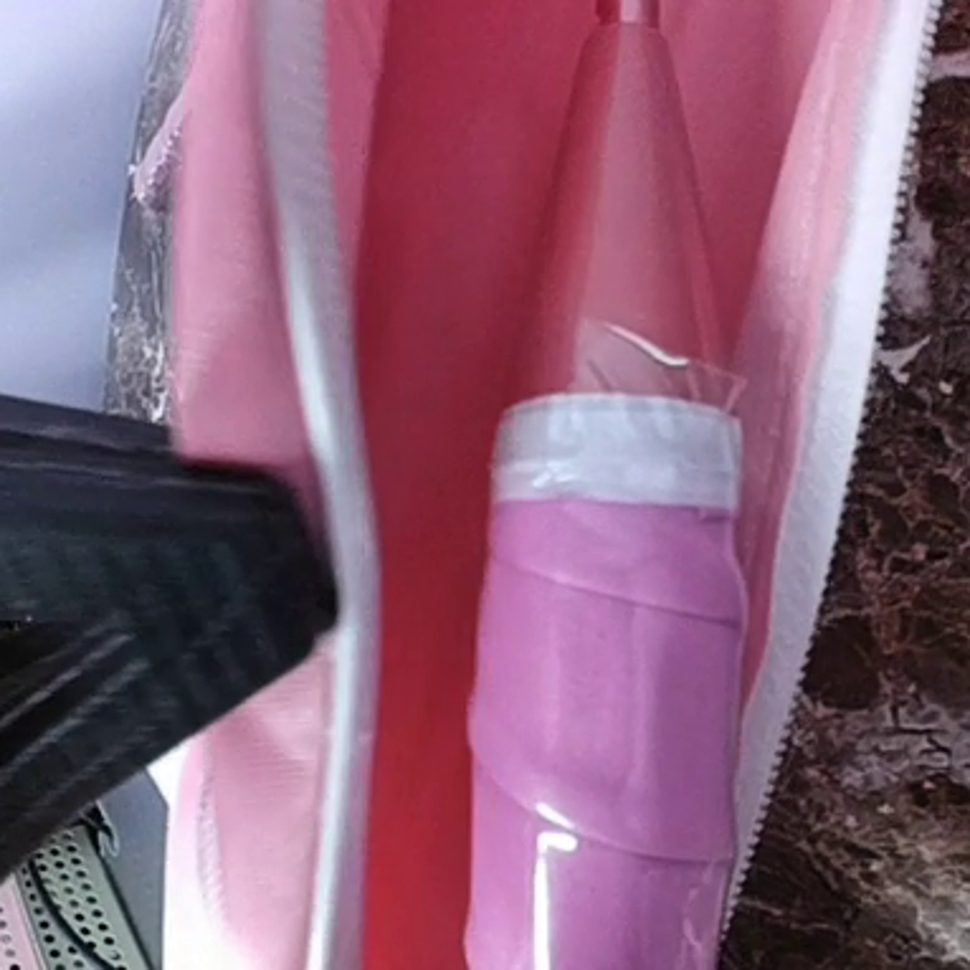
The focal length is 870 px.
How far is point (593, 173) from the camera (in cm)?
7.5
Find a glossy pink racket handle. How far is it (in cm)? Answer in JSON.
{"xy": [611, 624], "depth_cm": 7.2}
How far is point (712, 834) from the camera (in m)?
0.074
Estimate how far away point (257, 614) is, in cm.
6.3
